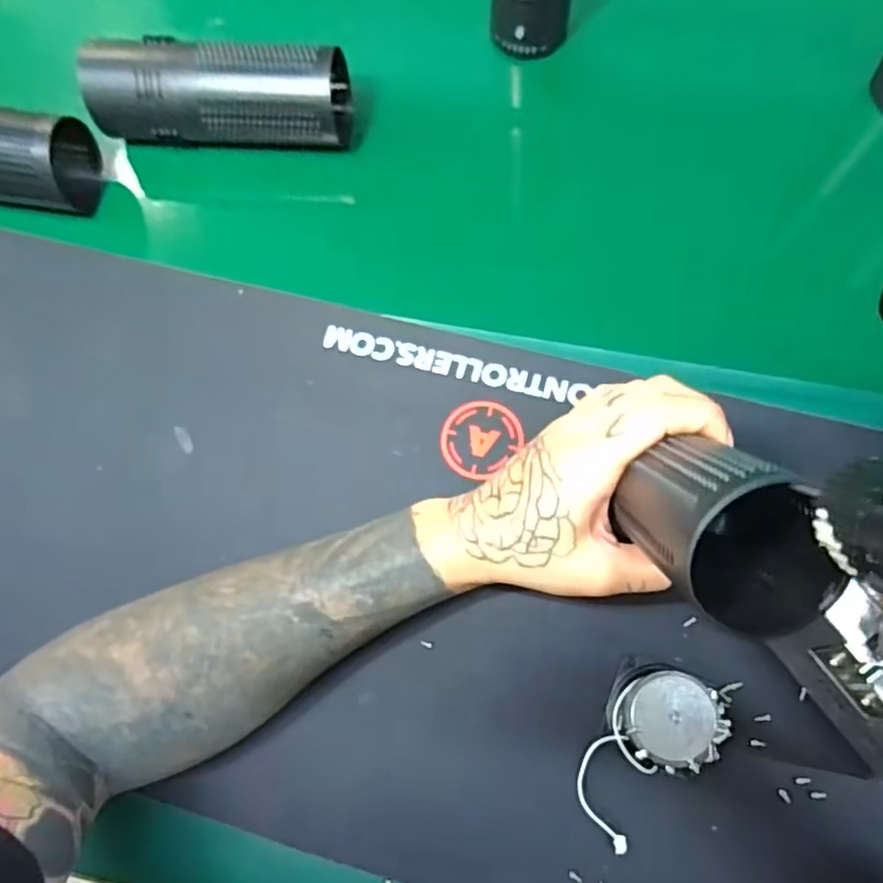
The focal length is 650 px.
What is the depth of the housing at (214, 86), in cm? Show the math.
Edge pixels: (78, 86), (352, 95)
True size ≈ 18.1 cm
Size in the image = √((352 - 78)² + (95 - 86)²) = 274 px
Distance from the camera = focal length · true size / size in the image = 650 · 18.1 / 274 = 42.9 cm
